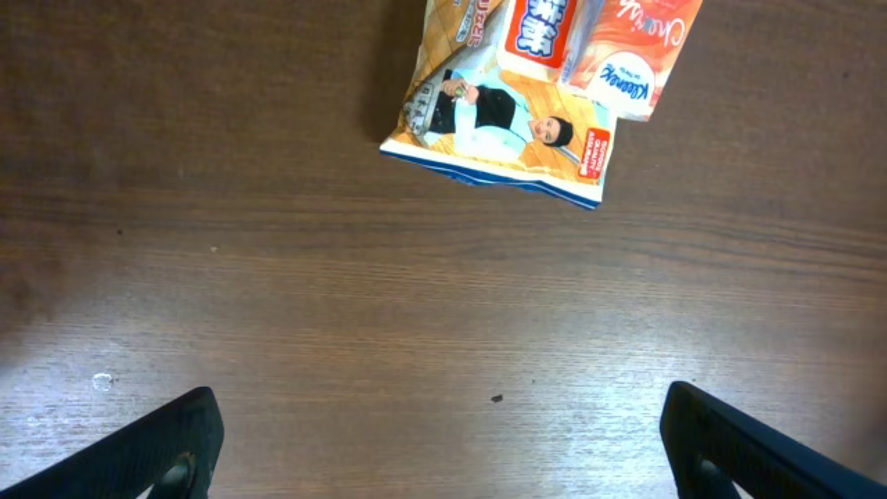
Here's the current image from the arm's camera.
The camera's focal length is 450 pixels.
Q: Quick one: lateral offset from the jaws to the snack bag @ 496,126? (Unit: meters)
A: 0.026m to the right.
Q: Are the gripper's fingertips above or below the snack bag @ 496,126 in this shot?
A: Below.
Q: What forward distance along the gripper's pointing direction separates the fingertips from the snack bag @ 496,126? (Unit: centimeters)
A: 16.1cm.
